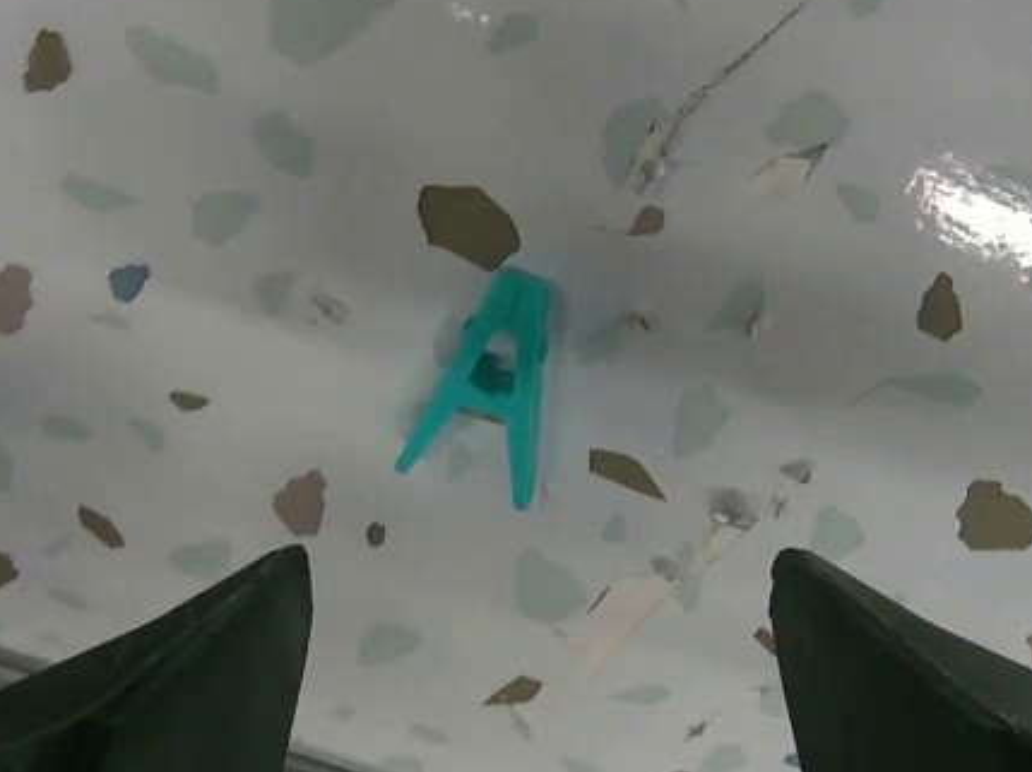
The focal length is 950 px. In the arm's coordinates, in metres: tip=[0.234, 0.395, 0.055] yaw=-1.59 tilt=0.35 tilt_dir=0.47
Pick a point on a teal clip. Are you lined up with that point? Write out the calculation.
Teal clip: at (484, 386)
Going straight down, the gripper lands at: (581, 425)
Offset right in the image ≈ -0.017 m
Offset up in the image ≈ 0.013 m
Image right, in the arm's axes = (cos(yaw), sin(yaw)) = (cos(-1.59), sin(-1.59)) = (-0.019, -1.000)
Image up, in the arm's axes = (-sin(yaw), cos(yaw)) = (1.000, -0.019)
Move = offset right × image right + offset up × image up = -0.017 × (-0.019, -1.000) + 0.013 × (1.000, -0.019) = (0.013, 0.017) m
Goal = tip + move = (0.234, 0.395) + (0.013, 0.017) = (0.247, 0.412) m
Length of the move = √(0.013² + 0.017²) = 0.021 m
Lined up (within 0.02 m)? 0.021 ≥ 0.02, so no
